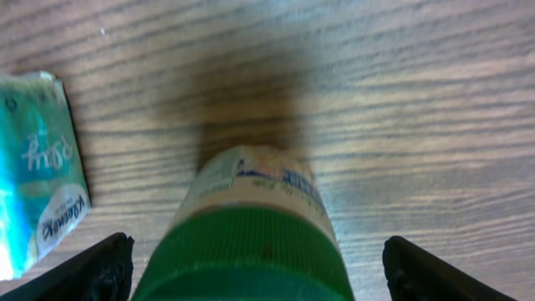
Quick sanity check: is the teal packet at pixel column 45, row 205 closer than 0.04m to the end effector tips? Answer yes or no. No.
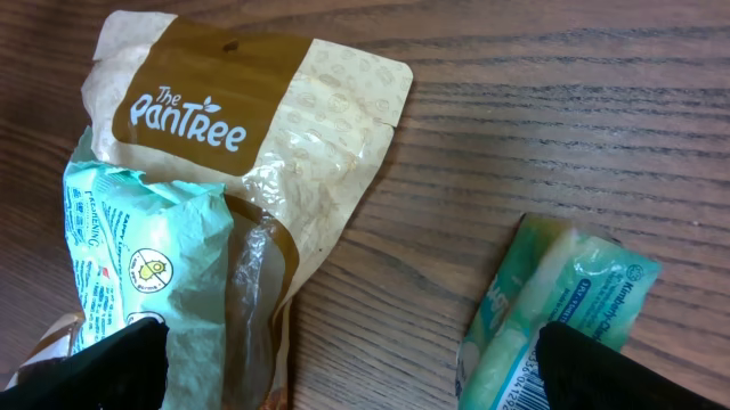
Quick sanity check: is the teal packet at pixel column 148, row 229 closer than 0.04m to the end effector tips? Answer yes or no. No.
